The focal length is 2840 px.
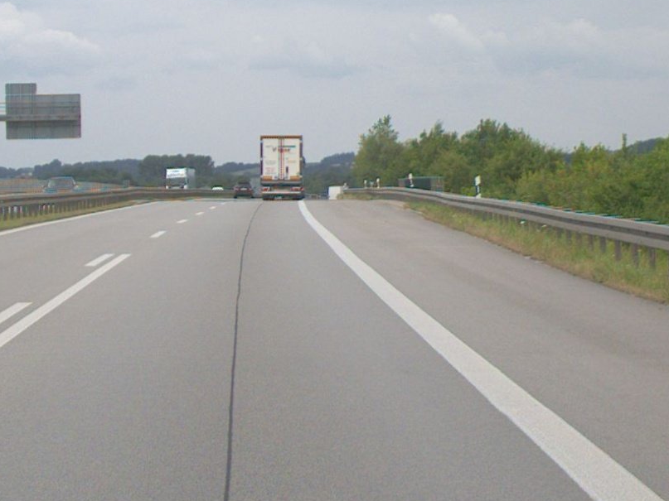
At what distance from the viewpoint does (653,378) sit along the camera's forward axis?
20.4 metres

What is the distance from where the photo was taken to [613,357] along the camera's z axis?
22.6 metres

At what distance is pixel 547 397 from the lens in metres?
18.7

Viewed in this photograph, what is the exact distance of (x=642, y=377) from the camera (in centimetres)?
2023

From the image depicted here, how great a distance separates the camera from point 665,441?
15768 millimetres
